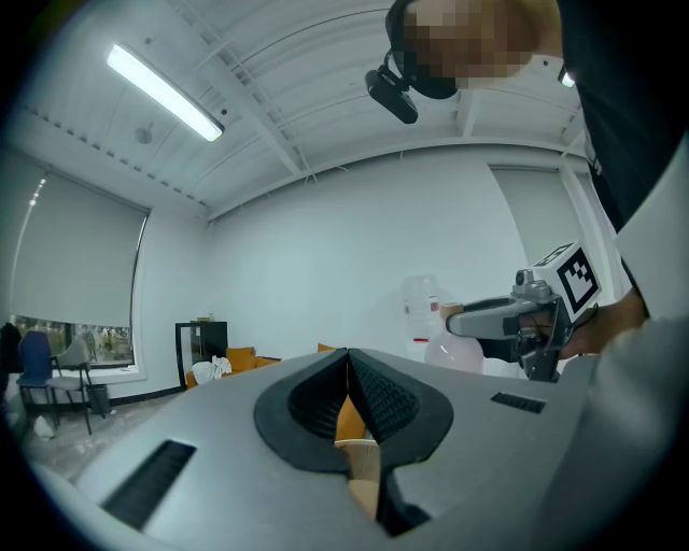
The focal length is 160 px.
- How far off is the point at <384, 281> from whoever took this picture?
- 1460 mm
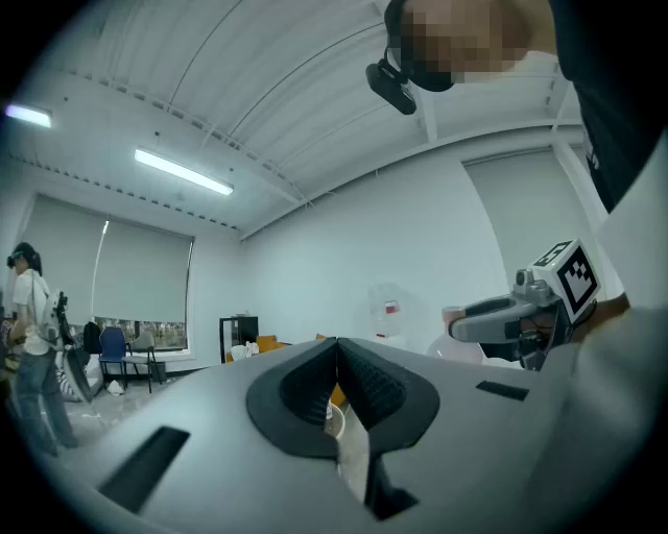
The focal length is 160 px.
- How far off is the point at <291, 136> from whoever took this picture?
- 1450 mm
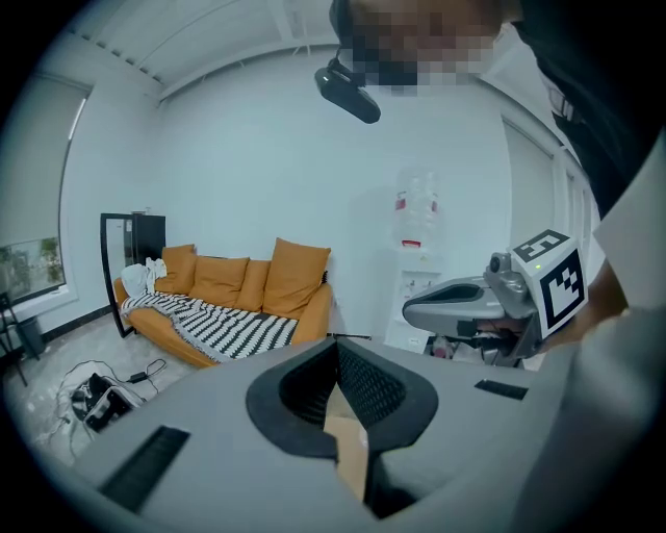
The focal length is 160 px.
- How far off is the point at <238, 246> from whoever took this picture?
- 1209 mm
